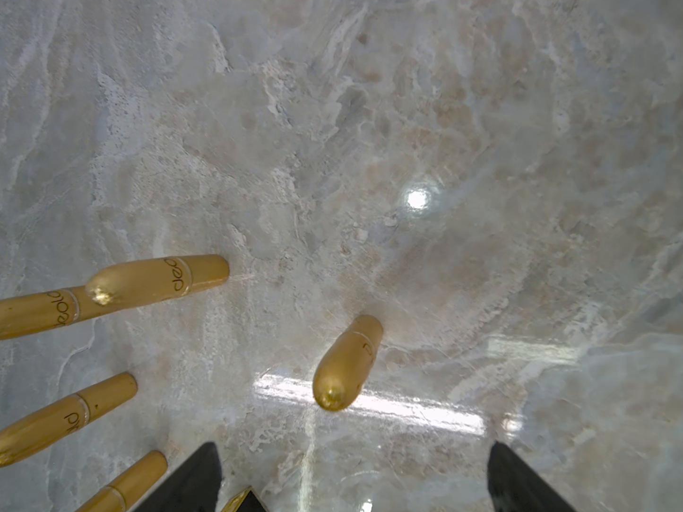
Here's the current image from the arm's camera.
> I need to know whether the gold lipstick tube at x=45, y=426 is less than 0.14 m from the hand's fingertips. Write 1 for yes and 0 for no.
0
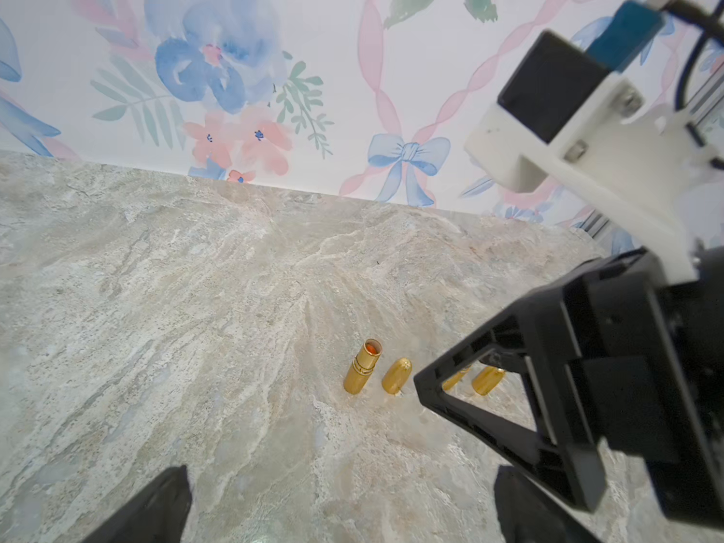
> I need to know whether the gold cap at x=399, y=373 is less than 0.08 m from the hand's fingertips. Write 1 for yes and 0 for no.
0
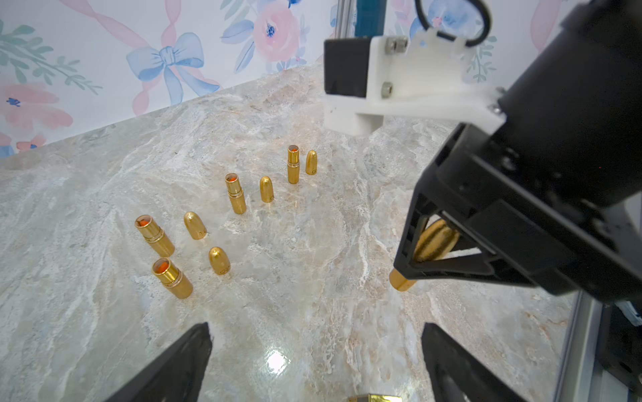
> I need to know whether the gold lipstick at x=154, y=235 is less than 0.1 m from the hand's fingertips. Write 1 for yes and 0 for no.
0
